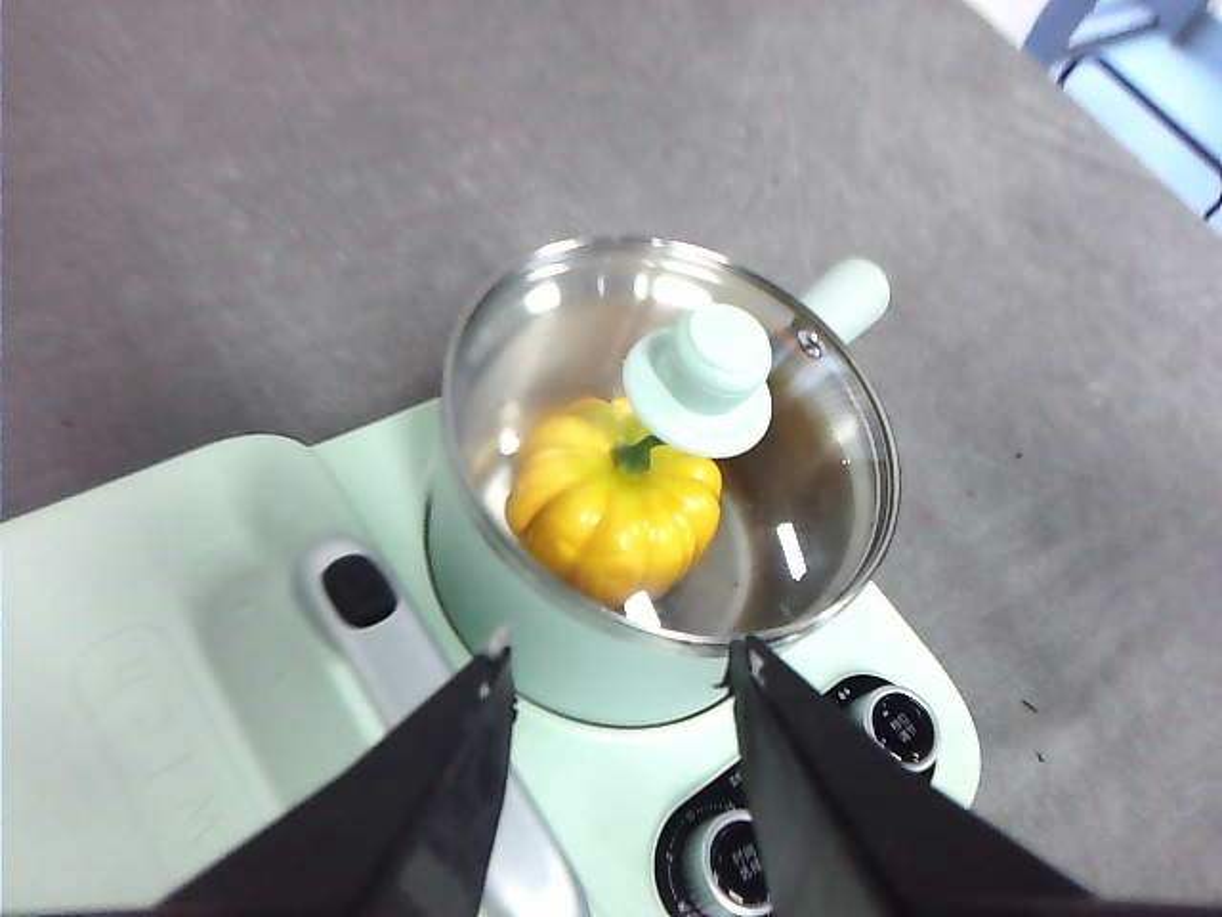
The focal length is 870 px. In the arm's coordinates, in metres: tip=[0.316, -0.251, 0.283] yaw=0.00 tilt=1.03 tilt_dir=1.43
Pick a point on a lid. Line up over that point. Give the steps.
Lid: pixel (669, 440)
Going straight down, the gripper lands at: (512, 875)
Gap right in the image: about 0.033 m
Gap up in the image: about 0.113 m
Image right, in the arm's axes = (cos(yaw), sin(yaw)) = (cos(0.00), sin(0.00)) = (1.000, 0.000)
Image up, in the arm's axes = (-sin(yaw), cos(yaw)) = (0.000, 1.000)
Move = gap right * image right + gap up * image up = 0.033 * (1.000, 0.000) + 0.113 * (0.000, 1.000) = (0.033, 0.113) m
Target = tip + move = (0.316, -0.251) + (0.033, 0.113) = (0.349, -0.138) m
Distance to move = sqrt(0.033^2 + 0.113^2) = 0.118 m
Lined up already (within 0.02 m)? 0.118 >= 0.02, so no
